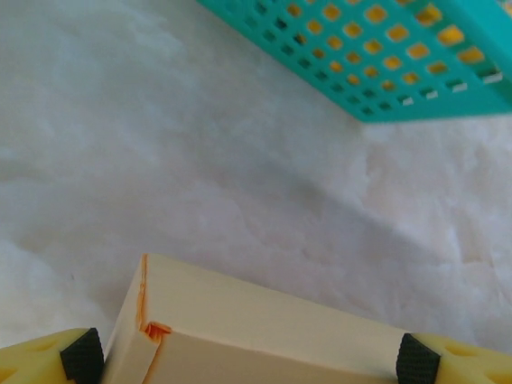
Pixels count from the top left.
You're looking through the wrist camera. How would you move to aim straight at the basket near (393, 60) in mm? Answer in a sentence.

The planar move that aligns the end effector with the basket near (393, 60) is 57mm to the right and 67mm up.

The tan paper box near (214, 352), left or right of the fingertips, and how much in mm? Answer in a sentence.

To be in line with the tan paper box near (214, 352), the fingertips should slide 8mm to the left.

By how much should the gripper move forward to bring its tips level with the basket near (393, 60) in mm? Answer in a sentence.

The forward distance from the fingertips along the gripper's axis to the basket near (393, 60) is 87mm.

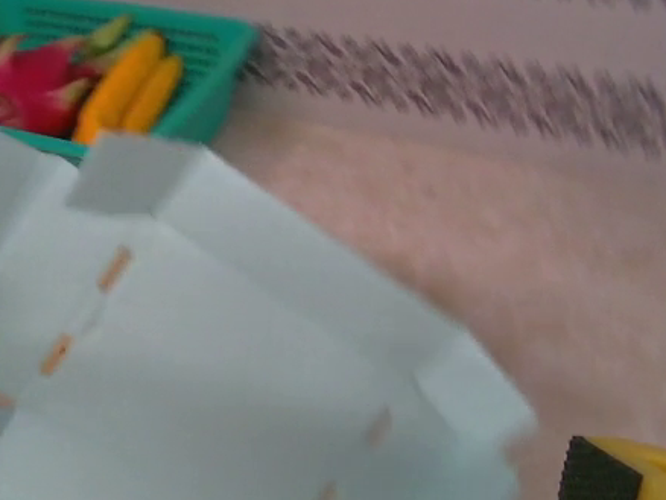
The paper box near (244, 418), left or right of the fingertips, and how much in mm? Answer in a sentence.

To be in line with the paper box near (244, 418), the fingertips should slide 13mm to the left.

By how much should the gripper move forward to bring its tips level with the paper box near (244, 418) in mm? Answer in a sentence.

The forward distance from the fingertips along the gripper's axis to the paper box near (244, 418) is 138mm.

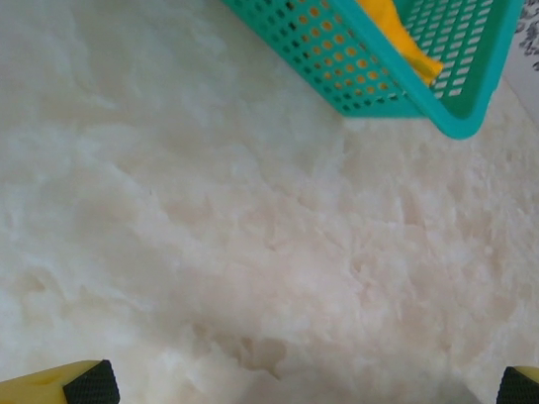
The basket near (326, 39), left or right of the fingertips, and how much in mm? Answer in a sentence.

To be in line with the basket near (326, 39), the fingertips should slide 12mm to the right.

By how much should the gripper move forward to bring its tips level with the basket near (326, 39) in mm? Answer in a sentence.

The forward distance from the fingertips along the gripper's axis to the basket near (326, 39) is 198mm.

